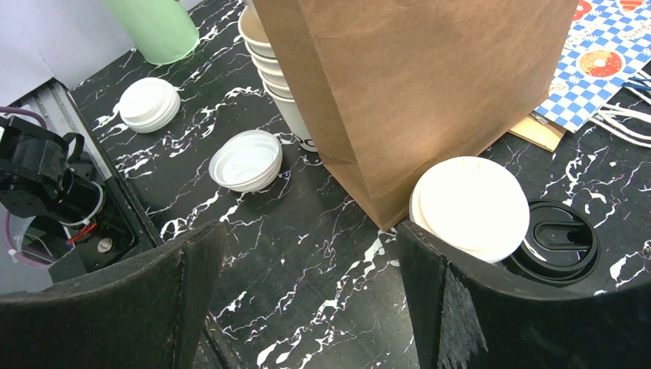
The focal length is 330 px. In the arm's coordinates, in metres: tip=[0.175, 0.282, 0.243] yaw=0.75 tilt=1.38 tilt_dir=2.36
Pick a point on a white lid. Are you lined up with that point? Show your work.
White lid: at (473, 200)
Going straight down, the gripper lands at: (356, 309)
Offset right in the image: about 0.105 m
Offset up in the image: about 0.059 m
Image right, in the arm's axes = (cos(yaw), sin(yaw)) = (cos(0.75), sin(0.75)) = (0.732, 0.682)
Image up, in the arm's axes = (-sin(yaw), cos(yaw)) = (-0.682, 0.732)
Move = offset right * image right + offset up * image up = 0.105 * (0.732, 0.682) + 0.059 * (-0.682, 0.732) = (0.037, 0.115) m
Target = tip + move = (0.175, 0.282) + (0.037, 0.115) = (0.212, 0.397) m
Distance to move = sqrt(0.037^2 + 0.115^2) = 0.121 m
Lined up (within 0.02 m)? 0.121 >= 0.02, so no
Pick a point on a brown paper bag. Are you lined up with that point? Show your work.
Brown paper bag: at (417, 74)
Going straight down, the gripper lands at: (356, 309)
Offset right in the image: about 0.062 m
Offset up in the image: about 0.099 m
Image right, in the arm's axes = (cos(yaw), sin(yaw)) = (cos(0.75), sin(0.75)) = (0.732, 0.682)
Image up, in the arm's axes = (-sin(yaw), cos(yaw)) = (-0.682, 0.732)
Move = offset right * image right + offset up * image up = 0.062 * (0.732, 0.682) + 0.099 * (-0.682, 0.732) = (-0.022, 0.115) m
Target = tip + move = (0.175, 0.282) + (-0.022, 0.115) = (0.153, 0.397) m
Distance to move = sqrt((-0.022)^2 + 0.115^2) = 0.117 m
Lined up (within 0.02 m)? 0.117 >= 0.02, so no
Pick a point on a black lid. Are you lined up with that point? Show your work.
Black lid: at (554, 257)
Going straight down, the gripper lands at: (356, 309)
Offset right in the image: about 0.193 m
Offset up in the image: about 0.034 m
Image right, in the arm's axes = (cos(yaw), sin(yaw)) = (cos(0.75), sin(0.75)) = (0.732, 0.682)
Image up, in the arm's axes = (-sin(yaw), cos(yaw)) = (-0.682, 0.732)
Move = offset right * image right + offset up * image up = 0.193 * (0.732, 0.682) + 0.034 * (-0.682, 0.732) = (0.118, 0.157) m
Target = tip + move = (0.175, 0.282) + (0.118, 0.157) = (0.293, 0.439) m
Distance to move = sqrt(0.118^2 + 0.157^2) = 0.196 m
Lined up (within 0.02 m)? 0.196 >= 0.02, so no
